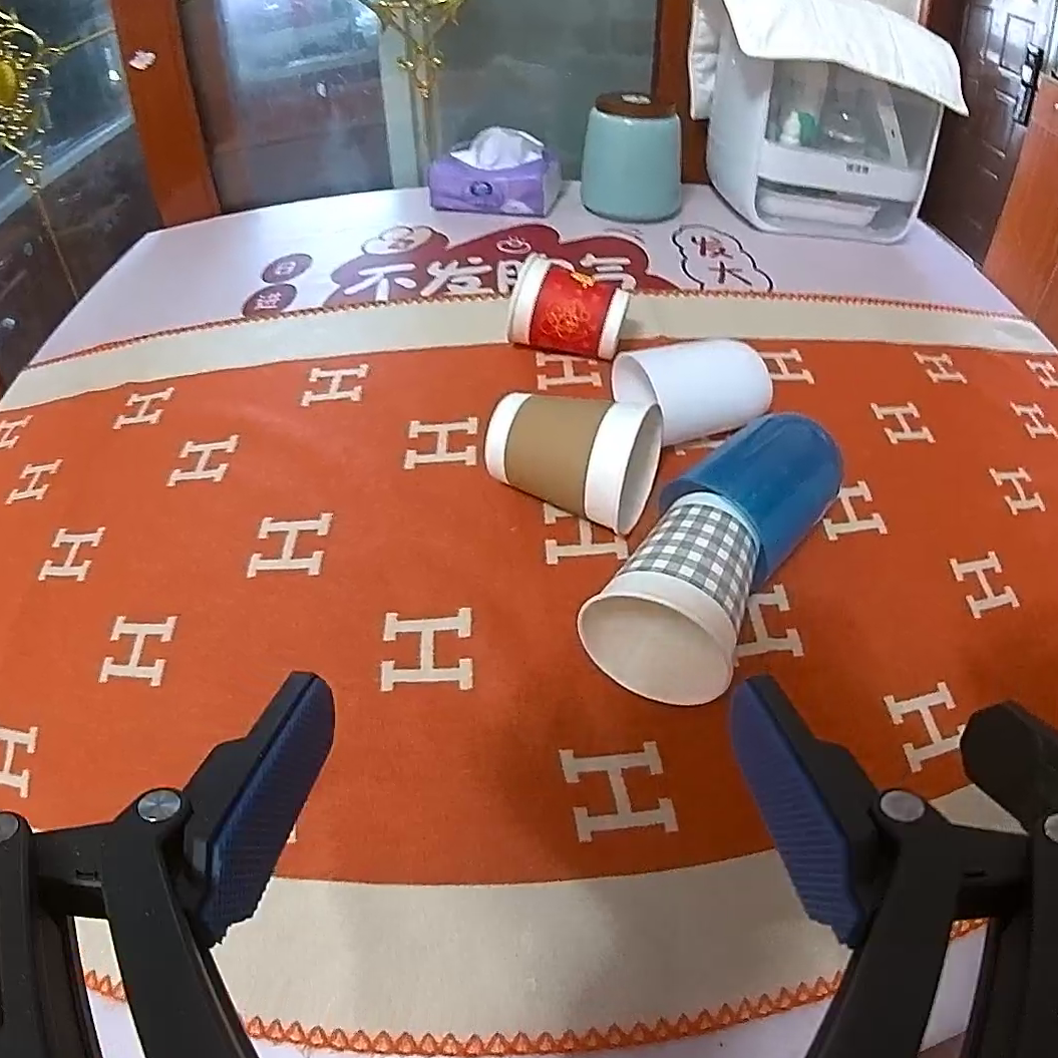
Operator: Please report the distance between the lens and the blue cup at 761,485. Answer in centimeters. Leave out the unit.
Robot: 29.9
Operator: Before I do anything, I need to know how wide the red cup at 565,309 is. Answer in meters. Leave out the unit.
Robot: 0.082
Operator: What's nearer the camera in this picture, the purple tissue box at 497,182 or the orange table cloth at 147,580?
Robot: orange table cloth
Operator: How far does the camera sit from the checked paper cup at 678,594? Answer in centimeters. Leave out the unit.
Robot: 24.9
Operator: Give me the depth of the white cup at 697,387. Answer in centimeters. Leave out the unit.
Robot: 36.3
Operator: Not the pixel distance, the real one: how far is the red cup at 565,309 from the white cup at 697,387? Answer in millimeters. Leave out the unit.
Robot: 118
